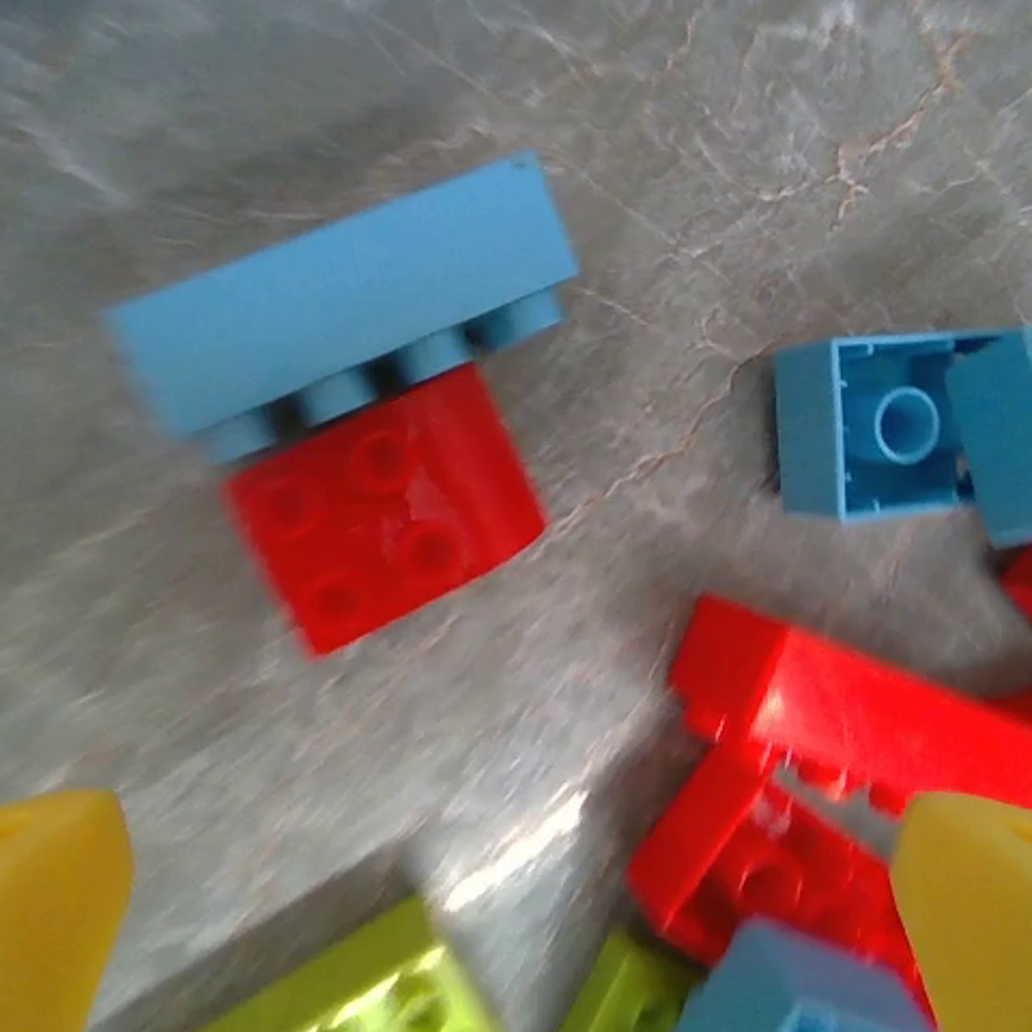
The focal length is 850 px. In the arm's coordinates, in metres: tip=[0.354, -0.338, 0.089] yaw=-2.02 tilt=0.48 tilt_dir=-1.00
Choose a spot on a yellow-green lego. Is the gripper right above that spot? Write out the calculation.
Yellow-green lego: pixel (388, 979)
Going straight down, the gripper lands at: (422, 691)
Gap right in the picture: about -0.010 m
Gap up in the picture: about -0.043 m
Picture right, in the arm's axes = (cos(yaw), sin(yaw)) = (cos(-2.02), sin(-2.02)) = (-0.434, -0.901)
Picture up, in the arm's axes = (-sin(yaw), cos(yaw)) = (0.901, -0.434)
Move = gap right * picture right + gap up * picture up = -0.010 * (-0.434, -0.901) + (-0.043) * (0.901, -0.434) = (-0.034, 0.028) m
Target = tip + move = (0.354, -0.338) + (-0.034, 0.028) = (0.320, -0.310) m
Length of the move = sqrt((-0.034)^2 + 0.028^2) = 0.044 m
Lined up (within 0.02 m)? 0.044 >= 0.02, so no
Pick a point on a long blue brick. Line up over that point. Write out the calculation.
Long blue brick: pixel (459, 259)
Going straight down, the gripper lands at: (422, 691)
Gap right in the picture: about 0.001 m
Gap up in the picture: about 0.071 m
Picture right, in the arm's axes = (cos(yaw), sin(yaw)) = (cos(-2.02), sin(-2.02)) = (-0.434, -0.901)
Picture up, in the arm's axes = (-sin(yaw), cos(yaw)) = (0.901, -0.434)
Move = gap right * picture right + gap up * picture up = 0.001 * (-0.434, -0.901) + 0.071 * (0.901, -0.434) = (0.064, -0.032) m
Target = tip + move = (0.354, -0.338) + (0.064, -0.032) = (0.418, -0.370) m
Length of the move = sqrt(0.064^2 + (-0.032)^2) = 0.072 m
Lined up to begin with (within 0.02 m)? 0.072 >= 0.02, so no
